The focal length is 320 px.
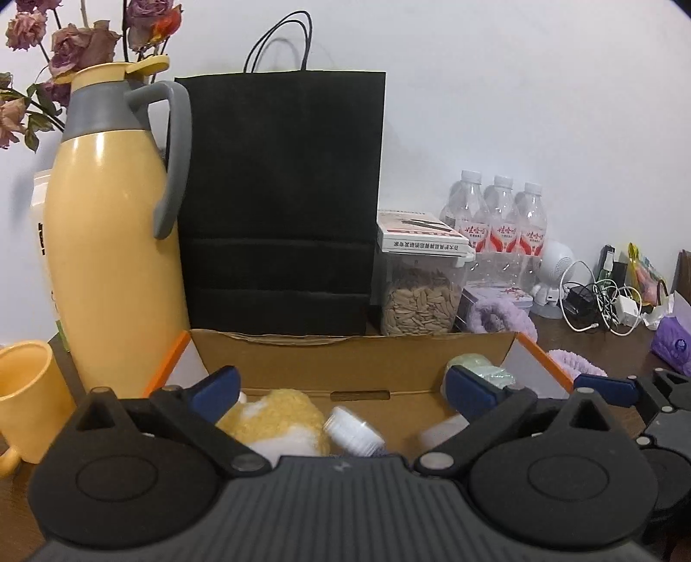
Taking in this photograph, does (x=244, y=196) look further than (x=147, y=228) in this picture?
Yes

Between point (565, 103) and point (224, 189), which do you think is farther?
point (565, 103)

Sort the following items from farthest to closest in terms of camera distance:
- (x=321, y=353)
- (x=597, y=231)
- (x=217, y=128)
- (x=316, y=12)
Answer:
(x=597, y=231) → (x=316, y=12) → (x=217, y=128) → (x=321, y=353)

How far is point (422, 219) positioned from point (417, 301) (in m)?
0.111

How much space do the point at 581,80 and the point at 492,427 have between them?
0.709 meters

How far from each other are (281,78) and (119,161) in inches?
8.03

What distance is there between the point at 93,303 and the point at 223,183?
0.660ft

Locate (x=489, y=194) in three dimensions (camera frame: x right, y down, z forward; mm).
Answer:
(236, -152, 471)

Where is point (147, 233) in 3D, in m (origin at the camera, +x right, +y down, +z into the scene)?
(-0.156, -0.044, 0.220)

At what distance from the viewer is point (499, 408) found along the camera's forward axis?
0.081 m

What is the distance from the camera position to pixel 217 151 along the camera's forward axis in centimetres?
32.6

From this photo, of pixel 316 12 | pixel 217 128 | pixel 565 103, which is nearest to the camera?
pixel 217 128

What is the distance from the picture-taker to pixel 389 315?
40.3 cm

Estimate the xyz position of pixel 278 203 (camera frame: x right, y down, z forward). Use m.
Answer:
(-0.074, -0.096, 0.352)

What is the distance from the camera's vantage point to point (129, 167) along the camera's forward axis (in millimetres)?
200

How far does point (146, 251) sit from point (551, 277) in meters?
0.589

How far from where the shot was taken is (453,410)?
0.287 meters

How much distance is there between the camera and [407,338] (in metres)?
0.285

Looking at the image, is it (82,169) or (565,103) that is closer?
(82,169)

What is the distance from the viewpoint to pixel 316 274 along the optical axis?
1.249 feet

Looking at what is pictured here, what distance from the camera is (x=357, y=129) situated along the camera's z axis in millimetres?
321

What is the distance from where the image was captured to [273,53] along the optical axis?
36.9 centimetres

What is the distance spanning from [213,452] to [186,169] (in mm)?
213
